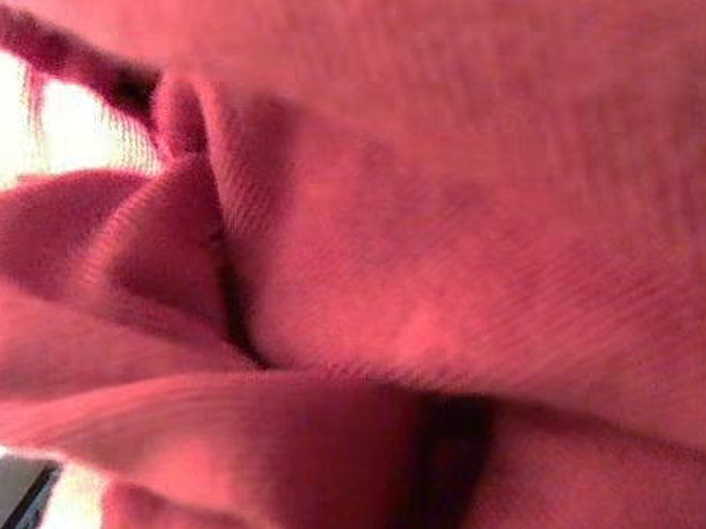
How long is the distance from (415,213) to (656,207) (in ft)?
0.071

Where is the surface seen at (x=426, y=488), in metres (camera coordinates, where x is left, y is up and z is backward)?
(-0.008, -0.023, -0.062)

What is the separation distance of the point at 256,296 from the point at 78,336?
0.058ft

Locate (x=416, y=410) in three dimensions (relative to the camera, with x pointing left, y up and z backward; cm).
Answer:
(-0.6, -1.5, -6.2)

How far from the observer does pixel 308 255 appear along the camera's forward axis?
6.3cm

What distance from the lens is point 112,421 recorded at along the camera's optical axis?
0.185ft

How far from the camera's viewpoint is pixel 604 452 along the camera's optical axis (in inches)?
2.17

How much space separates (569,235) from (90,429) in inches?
1.85

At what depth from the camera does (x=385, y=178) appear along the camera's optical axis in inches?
2.41

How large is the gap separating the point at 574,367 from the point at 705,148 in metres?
0.021

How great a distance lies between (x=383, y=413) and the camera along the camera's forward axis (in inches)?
2.36

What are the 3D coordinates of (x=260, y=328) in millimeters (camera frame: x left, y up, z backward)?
(10, -7, -65)

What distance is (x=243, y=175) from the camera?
0.066 meters

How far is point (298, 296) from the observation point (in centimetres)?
6.3

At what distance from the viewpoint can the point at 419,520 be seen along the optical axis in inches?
2.41

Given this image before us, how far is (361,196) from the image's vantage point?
6.2 centimetres
